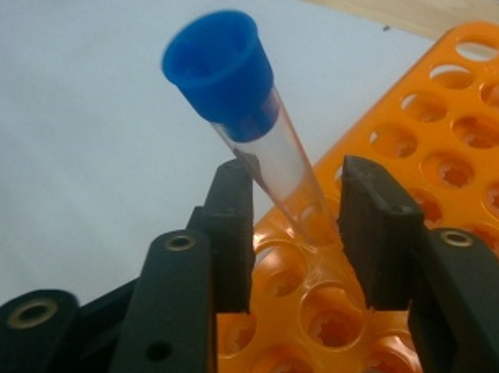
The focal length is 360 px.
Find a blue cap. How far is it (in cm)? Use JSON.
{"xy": [216, 64], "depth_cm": 5.8}
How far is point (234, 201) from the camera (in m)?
0.080
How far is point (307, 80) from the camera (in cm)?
23.7
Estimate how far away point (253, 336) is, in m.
0.105
